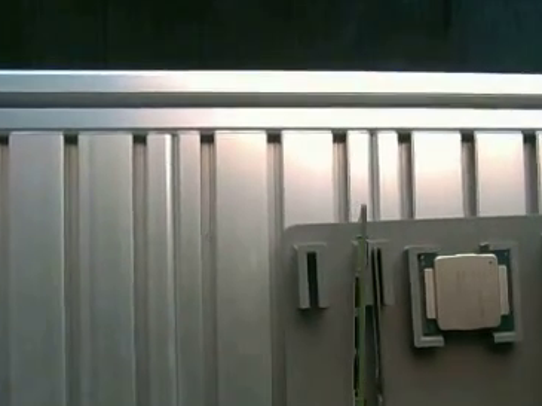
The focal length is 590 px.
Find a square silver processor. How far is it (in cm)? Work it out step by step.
Pixel: (468, 296)
Endpoints: (468, 255), (468, 329)
Span in the image = 329 - 255 = 74 px
True span ~ 4.3 cm
Depth = focal length * true span / span in the image = 590 * 4.3 / 74 = 34.3 cm
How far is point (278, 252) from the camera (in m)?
0.349
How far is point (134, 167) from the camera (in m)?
0.349
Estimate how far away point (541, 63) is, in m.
1.274
